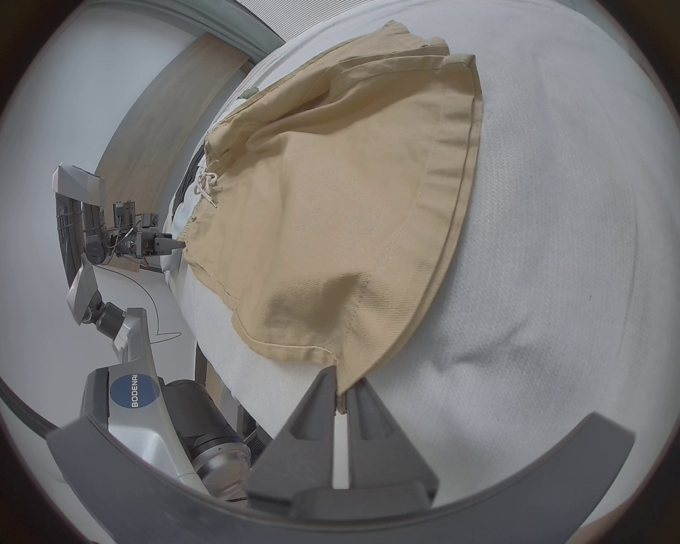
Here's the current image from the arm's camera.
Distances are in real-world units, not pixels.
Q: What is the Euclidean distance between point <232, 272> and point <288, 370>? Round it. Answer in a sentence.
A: They're about 12 cm apart.
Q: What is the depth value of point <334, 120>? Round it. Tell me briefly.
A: 14 cm, roughly.
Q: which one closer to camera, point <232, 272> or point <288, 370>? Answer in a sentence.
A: Point <288, 370> is the nearer one.
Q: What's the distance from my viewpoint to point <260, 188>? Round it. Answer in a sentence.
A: It's about 19 cm away.
